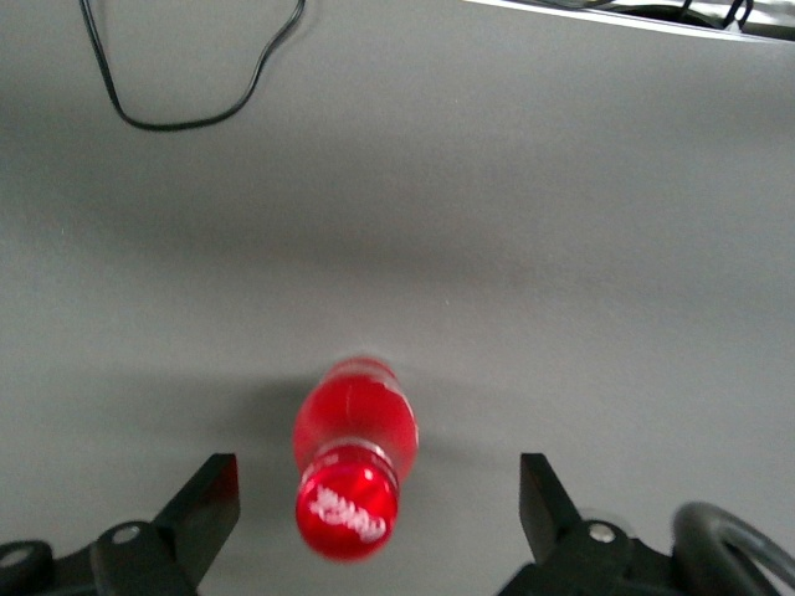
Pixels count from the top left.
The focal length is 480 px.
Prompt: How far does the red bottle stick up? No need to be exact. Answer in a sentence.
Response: It stands 7 in high.

